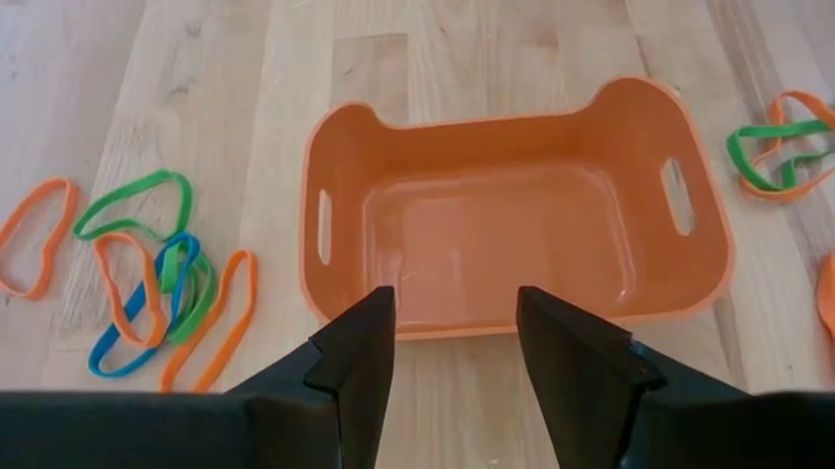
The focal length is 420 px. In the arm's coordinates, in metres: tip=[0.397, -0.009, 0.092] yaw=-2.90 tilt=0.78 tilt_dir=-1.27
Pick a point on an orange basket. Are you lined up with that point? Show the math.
Orange basket: pixel (462, 210)
Where the gripper would land, going straight down: (457, 365)
Gap right in the image ≈ 0.006 m
Gap up in the image ≈ 0.077 m
Image right, in the arm's axes = (cos(yaw), sin(yaw)) = (cos(-2.90), sin(-2.90)) = (-0.971, -0.239)
Image up, in the arm's axes = (-sin(yaw), cos(yaw)) = (0.239, -0.971)
Move = gap right × image right + gap up × image up = 0.006 × (-0.971, -0.239) + 0.077 × (0.239, -0.971) = (0.013, -0.076) m
Target = tip + move = (0.397, -0.009) + (0.013, -0.076) = (0.410, -0.085) m
Length of the move = √(0.013² + (-0.076)²) = 0.077 m
Lined up (within 0.02 m)? 0.077 ≥ 0.02, so no
